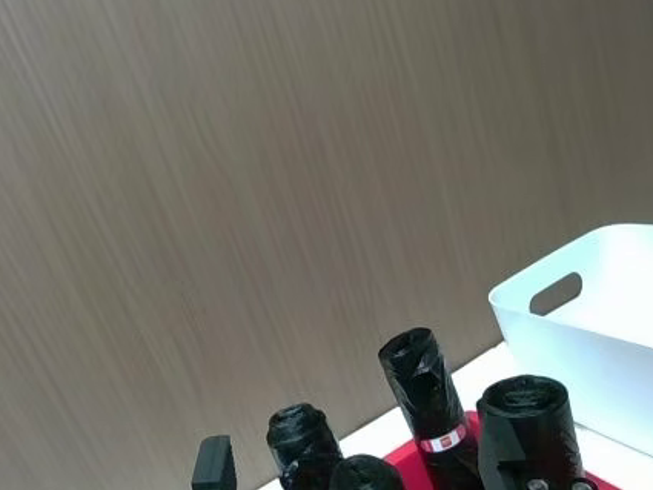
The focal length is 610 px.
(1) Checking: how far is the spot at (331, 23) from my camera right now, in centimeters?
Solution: 57.7 cm
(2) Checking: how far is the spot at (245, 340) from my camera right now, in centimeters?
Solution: 57.9 cm
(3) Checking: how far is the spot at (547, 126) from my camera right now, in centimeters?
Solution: 70.3 cm
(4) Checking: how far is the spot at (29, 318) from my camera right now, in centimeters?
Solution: 49.6 cm
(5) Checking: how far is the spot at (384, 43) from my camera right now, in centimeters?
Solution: 60.4 cm
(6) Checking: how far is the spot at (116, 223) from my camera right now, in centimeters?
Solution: 51.7 cm
